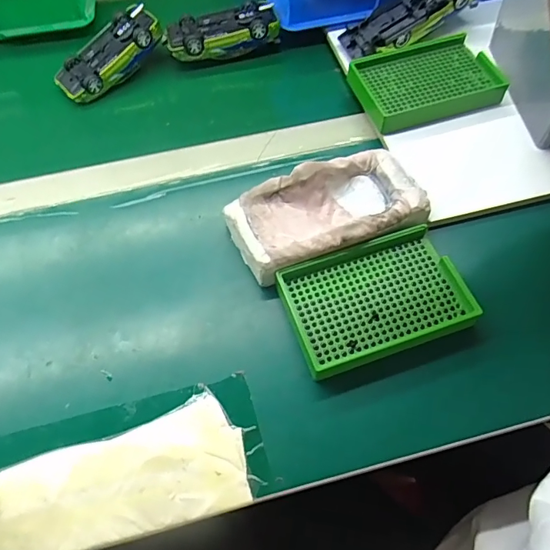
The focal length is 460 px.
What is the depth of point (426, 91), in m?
0.463
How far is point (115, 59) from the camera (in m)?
0.518
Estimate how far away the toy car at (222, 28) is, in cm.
54.2
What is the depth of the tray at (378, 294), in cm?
37.0
